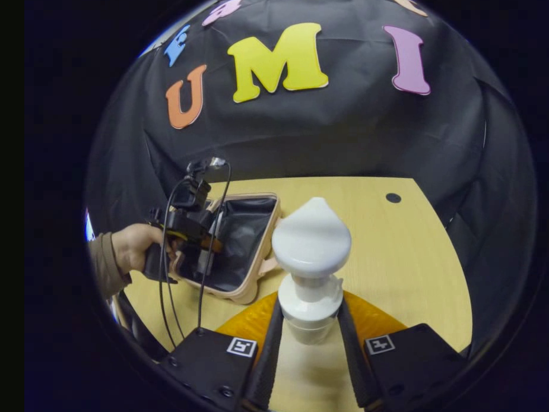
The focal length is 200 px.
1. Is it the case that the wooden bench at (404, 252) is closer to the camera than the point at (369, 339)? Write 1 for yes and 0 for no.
0
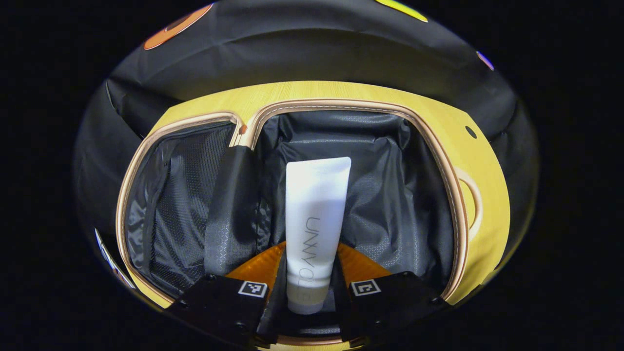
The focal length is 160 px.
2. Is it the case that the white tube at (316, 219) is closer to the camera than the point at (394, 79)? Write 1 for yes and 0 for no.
1
